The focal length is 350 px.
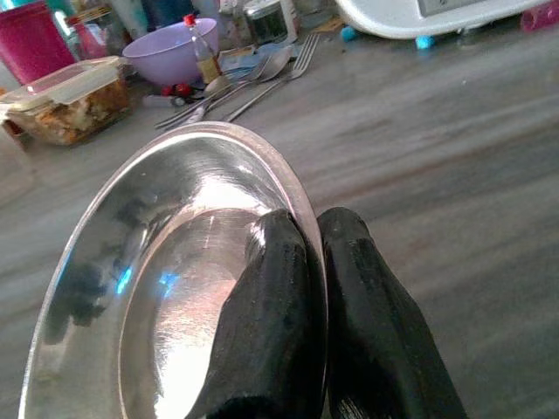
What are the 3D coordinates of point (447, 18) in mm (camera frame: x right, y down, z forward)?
(146, -161, 307)

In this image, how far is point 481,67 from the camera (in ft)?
0.864

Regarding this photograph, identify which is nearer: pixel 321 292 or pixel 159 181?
pixel 321 292

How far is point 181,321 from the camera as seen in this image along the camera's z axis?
0.486ft

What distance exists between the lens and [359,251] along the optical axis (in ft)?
0.238

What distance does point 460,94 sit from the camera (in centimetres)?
24.1

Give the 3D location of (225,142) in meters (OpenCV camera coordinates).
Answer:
(-0.019, -0.022, 0.126)

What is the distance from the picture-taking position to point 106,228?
0.167m

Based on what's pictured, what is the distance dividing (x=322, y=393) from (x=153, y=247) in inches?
5.05

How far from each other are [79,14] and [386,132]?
533mm

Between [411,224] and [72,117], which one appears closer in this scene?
[411,224]

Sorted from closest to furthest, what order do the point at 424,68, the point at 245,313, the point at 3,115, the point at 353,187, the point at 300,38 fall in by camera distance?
the point at 245,313
the point at 353,187
the point at 424,68
the point at 3,115
the point at 300,38

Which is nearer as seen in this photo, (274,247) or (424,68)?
(274,247)

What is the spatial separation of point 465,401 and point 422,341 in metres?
0.060

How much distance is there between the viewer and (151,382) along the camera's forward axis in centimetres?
14.3

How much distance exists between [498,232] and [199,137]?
125 mm

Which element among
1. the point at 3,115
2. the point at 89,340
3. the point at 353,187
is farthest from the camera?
the point at 3,115

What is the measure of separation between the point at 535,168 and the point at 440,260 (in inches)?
2.89

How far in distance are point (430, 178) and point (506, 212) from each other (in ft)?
0.132

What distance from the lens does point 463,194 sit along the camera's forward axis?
0.165 m

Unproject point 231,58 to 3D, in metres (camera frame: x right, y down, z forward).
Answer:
(-0.061, -0.181, 0.442)

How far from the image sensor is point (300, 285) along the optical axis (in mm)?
65

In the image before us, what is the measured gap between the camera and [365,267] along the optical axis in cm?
6.8
